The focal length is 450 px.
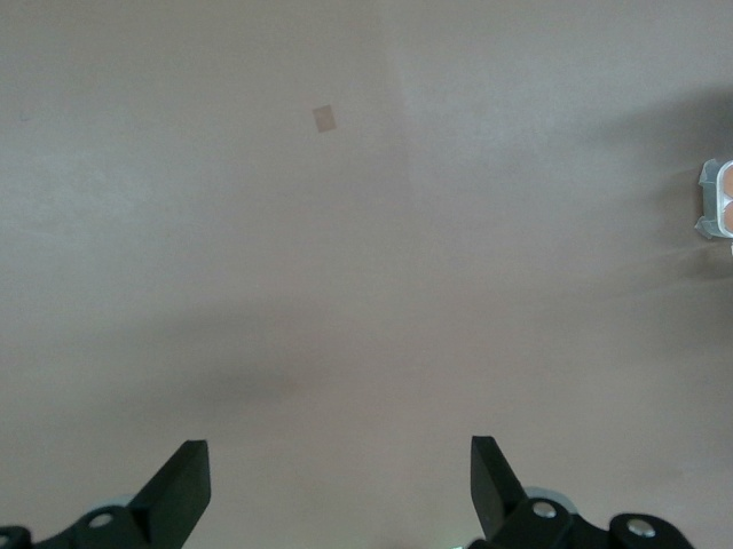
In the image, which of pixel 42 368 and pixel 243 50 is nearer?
pixel 243 50

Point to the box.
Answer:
(719, 203)

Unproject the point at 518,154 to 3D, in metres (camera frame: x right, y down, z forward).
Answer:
(0.192, -0.161, 0.572)

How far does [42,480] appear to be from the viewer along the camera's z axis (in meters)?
0.63

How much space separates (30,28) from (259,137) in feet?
0.98

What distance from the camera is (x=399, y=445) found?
2.077ft

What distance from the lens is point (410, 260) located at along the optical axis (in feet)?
1.94

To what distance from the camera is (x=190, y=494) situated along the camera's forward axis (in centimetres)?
13.5

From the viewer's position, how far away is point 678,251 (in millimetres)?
597

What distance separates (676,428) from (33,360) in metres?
0.91

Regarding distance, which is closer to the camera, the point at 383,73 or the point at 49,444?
the point at 383,73

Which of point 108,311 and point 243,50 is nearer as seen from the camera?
point 243,50

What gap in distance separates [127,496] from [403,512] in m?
0.40

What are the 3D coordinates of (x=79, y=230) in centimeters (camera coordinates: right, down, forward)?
(-37.9, -6.4, 57.5)

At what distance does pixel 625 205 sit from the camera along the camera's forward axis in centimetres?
58.6

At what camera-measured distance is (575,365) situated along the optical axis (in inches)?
24.41

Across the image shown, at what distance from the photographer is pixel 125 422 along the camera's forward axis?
618 mm

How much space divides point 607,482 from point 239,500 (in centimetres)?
54.1
